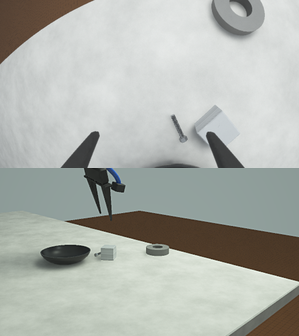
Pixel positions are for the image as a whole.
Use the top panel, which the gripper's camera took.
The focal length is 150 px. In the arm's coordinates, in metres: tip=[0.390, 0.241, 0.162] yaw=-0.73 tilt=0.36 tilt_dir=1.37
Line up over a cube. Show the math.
Cube: pixel (216, 125)
Going straight down, the gripper lands at: (168, 102)
Offset right in the picture ≈ 0.054 m
Offset up in the picture ≈ -0.017 m
Picture right, in the arm's axes = (cos(yaw), sin(yaw)) = (cos(-0.73), sin(-0.73)) = (0.745, -0.667)
Picture up, in the arm's axes = (-sin(yaw), cos(yaw)) = (0.667, 0.745)
Move = offset right · picture right + offset up · picture up = 0.054 · (0.745, -0.667) + (-0.017) · (0.667, 0.745) = (0.029, -0.049) m
New position = tip + move = (0.390, 0.241) + (0.029, -0.049) = (0.419, 0.192) m
Length of the move = √(0.029² + (-0.049)²) = 0.057 m
Lined up before the move (within 0.02 m)? 0.057 ≥ 0.02, so no
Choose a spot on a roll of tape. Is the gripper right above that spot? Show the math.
Roll of tape: pixel (230, 17)
Going straight down, the gripper lands at: (168, 102)
Offset right in the picture ≈ 0.075 m
Offset up in the picture ≈ 0.106 m
Picture right, in the arm's axes = (cos(yaw), sin(yaw)) = (cos(-0.73), sin(-0.73)) = (0.745, -0.667)
Picture up, in the arm's axes = (-sin(yaw), cos(yaw)) = (0.667, 0.745)
Move = offset right · picture right + offset up · picture up = 0.075 · (0.745, -0.667) + 0.106 · (0.667, 0.745) = (0.127, 0.029) m
New position = tip + move = (0.390, 0.241) + (0.127, 0.029) = (0.517, 0.270) m
Length of the move = √(0.127² + 0.029²) = 0.130 m
Lined up (within 0.02 m)? 0.130 ≥ 0.02, so no
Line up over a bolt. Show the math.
Bolt: pixel (179, 129)
Going straight down, the gripper lands at: (168, 102)
Offset right in the picture ≈ 0.014 m
Offset up in the picture ≈ -0.034 m
Picture right, in the arm's axes = (cos(yaw), sin(yaw)) = (cos(-0.73), sin(-0.73)) = (0.745, -0.667)
Picture up, in the arm's axes = (-sin(yaw), cos(yaw)) = (0.667, 0.745)
Move = offset right · picture right + offset up · picture up = 0.014 · (0.745, -0.667) + (-0.034) · (0.667, 0.745) = (-0.012, -0.035) m
New position = tip + move = (0.390, 0.241) + (-0.012, -0.035) = (0.378, 0.206) m
Length of the move = √((-0.012)² + (-0.035)²) = 0.037 m
Lined up before the move (within 0.02 m)? 0.037 ≥ 0.02, so no
